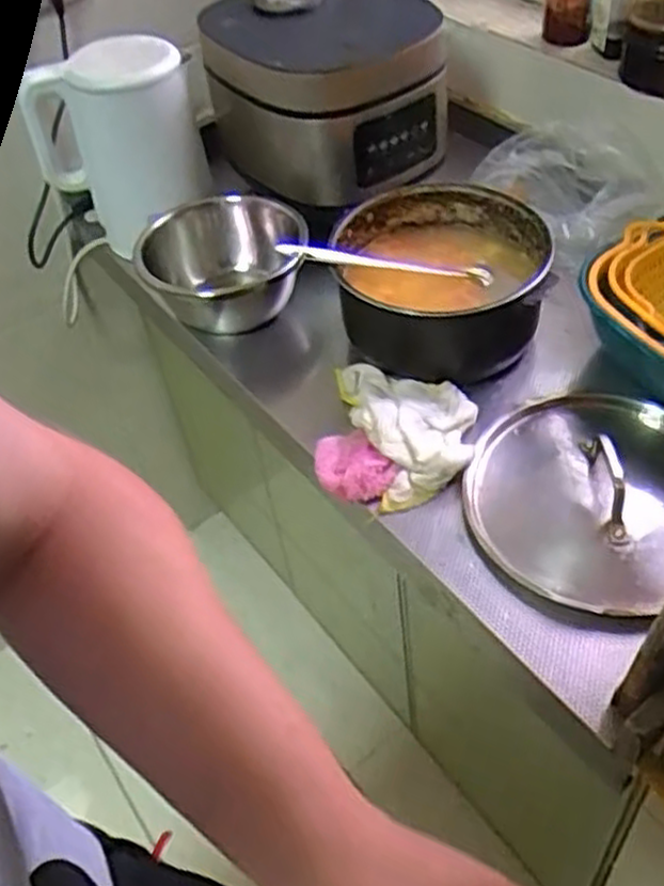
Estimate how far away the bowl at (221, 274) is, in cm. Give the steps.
Endpoints: (132, 264), (302, 264)
Physical size ≈ 20.1 cm
Size in the image = 302 - 132 = 170 px
Focal length ≈ 830 px
Depth = focal length × physical size / size in the image = 830 × 20.1 / 170 = 98.1 cm
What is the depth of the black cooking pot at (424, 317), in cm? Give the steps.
Endpoints: (334, 274), (550, 274)
Physical size ≈ 23.3 cm
Size in the image = 550 - 334 = 216 px
Depth = focal length × physical size / size in the image = 830 × 23.3 / 216 = 89.5 cm
